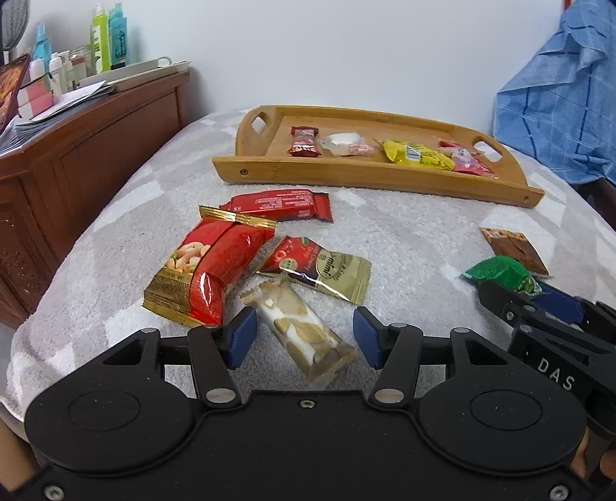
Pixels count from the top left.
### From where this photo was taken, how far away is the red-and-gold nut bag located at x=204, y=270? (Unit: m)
Around 0.16 m.

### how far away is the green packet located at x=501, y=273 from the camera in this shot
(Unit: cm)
Around 17 cm.

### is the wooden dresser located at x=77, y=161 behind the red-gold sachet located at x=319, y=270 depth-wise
Yes.

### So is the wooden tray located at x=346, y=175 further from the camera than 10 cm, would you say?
Yes.

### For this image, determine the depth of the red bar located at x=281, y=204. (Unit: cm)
Around 23 cm.

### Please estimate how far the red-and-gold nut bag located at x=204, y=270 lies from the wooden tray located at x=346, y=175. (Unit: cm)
Around 17 cm.

